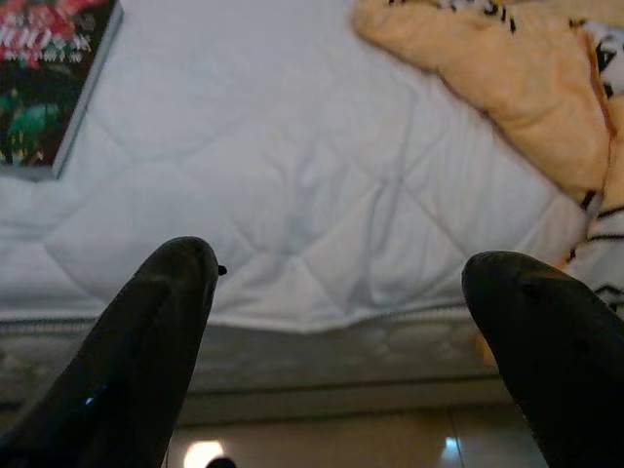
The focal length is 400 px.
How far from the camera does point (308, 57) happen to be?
40.5 cm

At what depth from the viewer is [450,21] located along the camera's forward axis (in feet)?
1.333

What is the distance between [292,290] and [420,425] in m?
0.661

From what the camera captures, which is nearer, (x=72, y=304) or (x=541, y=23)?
(x=72, y=304)

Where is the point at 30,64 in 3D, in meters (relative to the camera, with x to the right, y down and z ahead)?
(-0.241, -0.143, 0.340)

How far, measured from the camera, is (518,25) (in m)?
0.413

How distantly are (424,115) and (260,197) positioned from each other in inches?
7.09

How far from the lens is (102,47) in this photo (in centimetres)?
35.9

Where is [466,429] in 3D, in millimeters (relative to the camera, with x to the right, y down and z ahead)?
(322, 413, 829)

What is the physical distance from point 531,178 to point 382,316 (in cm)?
18.9

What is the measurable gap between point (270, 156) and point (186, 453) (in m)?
0.647

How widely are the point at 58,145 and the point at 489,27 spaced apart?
1.353ft

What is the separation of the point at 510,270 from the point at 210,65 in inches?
14.55

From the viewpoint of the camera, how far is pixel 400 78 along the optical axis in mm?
401

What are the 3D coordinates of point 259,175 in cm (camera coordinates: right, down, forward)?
(-4.3, -4.6, 32.9)

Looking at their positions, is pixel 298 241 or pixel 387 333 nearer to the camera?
pixel 298 241

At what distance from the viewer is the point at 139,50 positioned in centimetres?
38.1

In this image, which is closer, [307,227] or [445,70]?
[307,227]

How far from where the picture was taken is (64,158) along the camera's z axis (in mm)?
308

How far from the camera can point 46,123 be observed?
1.018ft

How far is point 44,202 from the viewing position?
302mm
